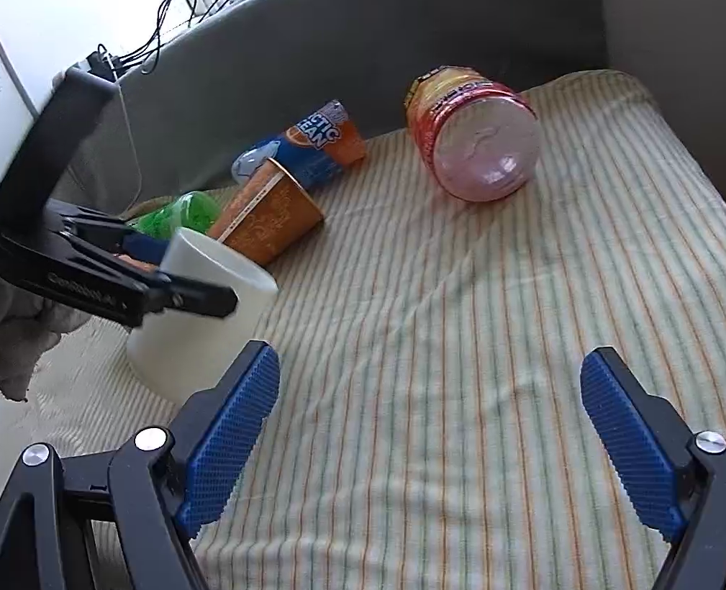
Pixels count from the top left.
Which one is farther, camera-wise: the cup at (193, 352) or the grey backrest at (388, 15)? Tell me briefly. Answer: The grey backrest, by depth.
Which one is farther, camera-wise: the spot at pixel (481, 391) or the spot at pixel (663, 552)? Tell me briefly. Answer: The spot at pixel (481, 391), by depth.
Which one is farther, camera-wise: the spot at pixel (536, 582) or the spot at pixel (303, 557)? Tell me briefly. Answer: The spot at pixel (303, 557), by depth.
Which one is farther, camera-wise: the spot at pixel (577, 271) or the spot at pixel (290, 375)? Tell me briefly. Answer: The spot at pixel (290, 375), by depth.
Along the viewing direction, how far away is the spot at pixel (596, 47)? Tell me briefly. Answer: The spot at pixel (596, 47) sits about 36.7cm away.
